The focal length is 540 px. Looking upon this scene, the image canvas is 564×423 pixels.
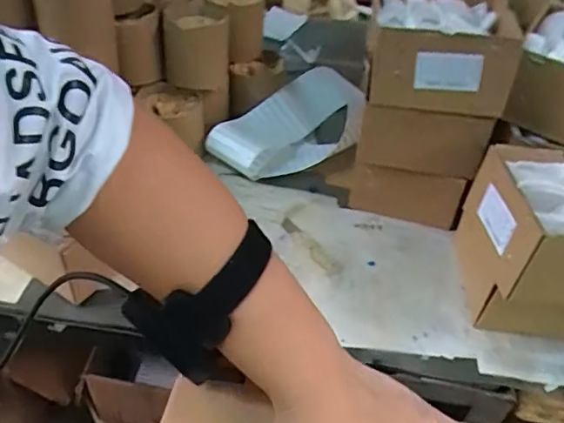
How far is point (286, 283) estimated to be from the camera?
0.990 ft

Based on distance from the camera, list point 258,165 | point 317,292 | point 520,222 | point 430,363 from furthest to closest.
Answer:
point 258,165 > point 317,292 > point 430,363 > point 520,222

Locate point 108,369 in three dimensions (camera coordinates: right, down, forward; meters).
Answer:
(-0.244, 0.222, 0.755)

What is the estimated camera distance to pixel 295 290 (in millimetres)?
305

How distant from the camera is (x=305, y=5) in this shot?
5.796 feet

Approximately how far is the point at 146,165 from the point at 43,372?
64.4 centimetres

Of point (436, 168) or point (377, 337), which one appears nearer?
point (377, 337)

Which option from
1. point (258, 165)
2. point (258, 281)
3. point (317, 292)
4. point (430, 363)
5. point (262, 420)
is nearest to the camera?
point (258, 281)

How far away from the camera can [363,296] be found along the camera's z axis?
64.0cm

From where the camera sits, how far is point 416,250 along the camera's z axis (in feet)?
2.297

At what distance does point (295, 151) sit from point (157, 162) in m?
0.513

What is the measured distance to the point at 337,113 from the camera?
2.988 feet

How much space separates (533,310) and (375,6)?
0.417 meters

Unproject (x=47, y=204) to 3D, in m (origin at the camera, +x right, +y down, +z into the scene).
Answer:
(-0.108, -0.003, 0.247)

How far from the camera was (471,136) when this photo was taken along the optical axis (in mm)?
626

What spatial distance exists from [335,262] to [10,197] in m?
0.495

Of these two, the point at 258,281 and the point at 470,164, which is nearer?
the point at 258,281

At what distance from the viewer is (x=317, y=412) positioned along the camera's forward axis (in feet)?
0.964

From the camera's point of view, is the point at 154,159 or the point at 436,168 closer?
the point at 154,159

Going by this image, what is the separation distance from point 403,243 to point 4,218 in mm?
556

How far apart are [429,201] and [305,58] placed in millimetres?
494

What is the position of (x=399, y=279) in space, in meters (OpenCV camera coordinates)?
(0.145, 0.084, 0.662)

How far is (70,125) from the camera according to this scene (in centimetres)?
23.8
